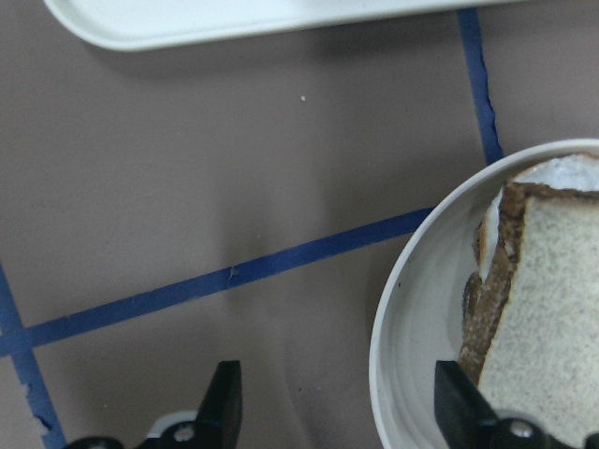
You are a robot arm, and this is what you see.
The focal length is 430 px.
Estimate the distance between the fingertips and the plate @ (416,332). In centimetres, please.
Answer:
About 7.0 cm straight-line.
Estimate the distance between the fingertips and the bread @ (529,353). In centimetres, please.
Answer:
About 8.6 cm straight-line.
